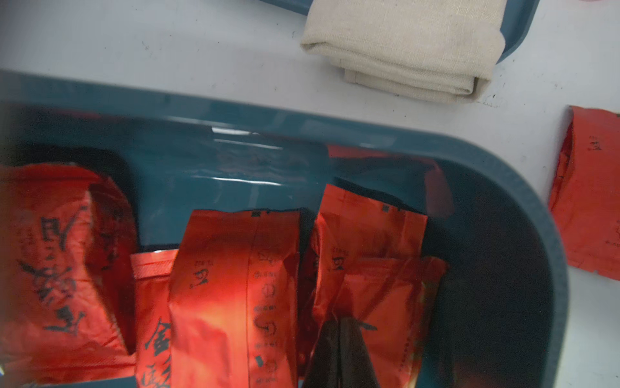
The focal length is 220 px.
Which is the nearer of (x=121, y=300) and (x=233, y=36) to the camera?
(x=121, y=300)

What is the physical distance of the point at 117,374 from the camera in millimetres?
108

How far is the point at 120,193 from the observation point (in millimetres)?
117

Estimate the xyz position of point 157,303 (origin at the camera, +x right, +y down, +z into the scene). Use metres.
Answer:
(-0.084, 0.052, 0.115)

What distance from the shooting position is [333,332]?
8.0cm

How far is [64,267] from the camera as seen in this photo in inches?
3.73

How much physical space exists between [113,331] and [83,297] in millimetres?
19

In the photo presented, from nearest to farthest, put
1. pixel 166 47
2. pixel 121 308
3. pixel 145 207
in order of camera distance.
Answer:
pixel 121 308, pixel 145 207, pixel 166 47

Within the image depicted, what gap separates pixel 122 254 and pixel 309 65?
0.176 meters

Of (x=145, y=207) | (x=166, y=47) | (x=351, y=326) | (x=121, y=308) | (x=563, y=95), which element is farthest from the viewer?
(x=166, y=47)

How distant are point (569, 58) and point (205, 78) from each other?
0.292m

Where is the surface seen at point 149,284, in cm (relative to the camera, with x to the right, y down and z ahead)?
(-9.0, 4.3, 11.7)

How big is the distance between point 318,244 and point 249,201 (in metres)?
0.052

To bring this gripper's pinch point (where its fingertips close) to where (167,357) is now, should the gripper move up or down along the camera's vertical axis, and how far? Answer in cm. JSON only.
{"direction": "down", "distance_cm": 2.3}

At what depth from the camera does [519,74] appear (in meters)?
0.168

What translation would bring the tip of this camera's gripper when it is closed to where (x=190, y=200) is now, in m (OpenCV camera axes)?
(-0.081, -0.050, 0.035)

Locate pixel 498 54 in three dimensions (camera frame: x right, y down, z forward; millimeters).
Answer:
(120, -89, 144)

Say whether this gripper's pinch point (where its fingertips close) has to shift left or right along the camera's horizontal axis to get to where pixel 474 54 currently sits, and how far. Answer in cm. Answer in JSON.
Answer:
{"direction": "right", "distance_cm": 9.9}

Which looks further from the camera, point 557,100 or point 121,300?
point 557,100

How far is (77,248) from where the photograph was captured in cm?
9.6

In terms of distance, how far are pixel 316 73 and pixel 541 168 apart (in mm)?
185

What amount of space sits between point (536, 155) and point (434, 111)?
8.1 cm

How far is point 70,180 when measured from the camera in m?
0.101

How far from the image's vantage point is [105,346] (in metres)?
0.101

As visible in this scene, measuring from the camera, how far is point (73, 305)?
9.6 cm

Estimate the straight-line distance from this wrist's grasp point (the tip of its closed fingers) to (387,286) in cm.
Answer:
3.4

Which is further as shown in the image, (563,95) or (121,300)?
(563,95)
